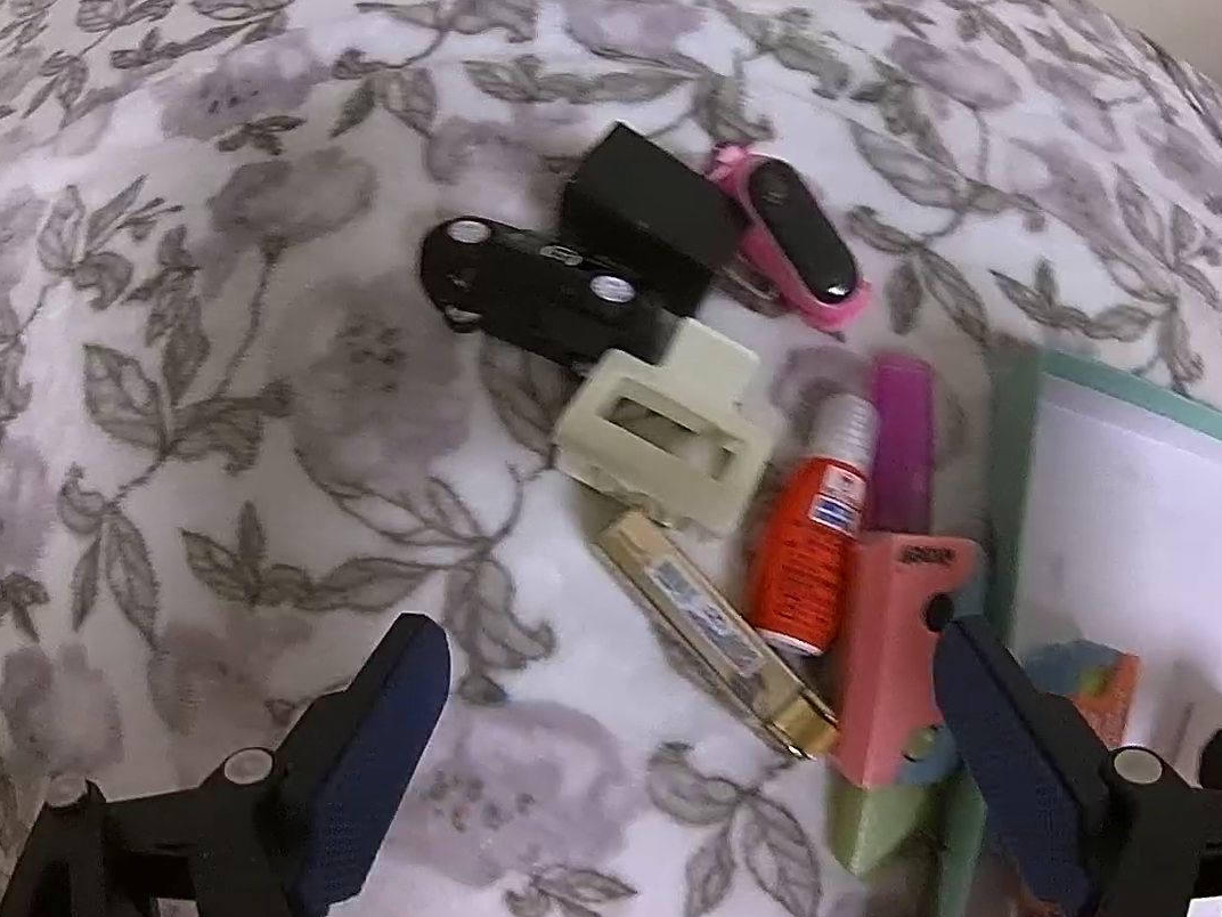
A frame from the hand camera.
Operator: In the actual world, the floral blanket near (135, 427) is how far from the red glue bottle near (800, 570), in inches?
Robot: 8.4 in
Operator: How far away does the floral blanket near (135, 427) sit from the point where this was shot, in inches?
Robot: 6.9 in
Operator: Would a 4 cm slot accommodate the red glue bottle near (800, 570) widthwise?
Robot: Yes
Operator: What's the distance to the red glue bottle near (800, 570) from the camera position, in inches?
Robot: 7.1 in
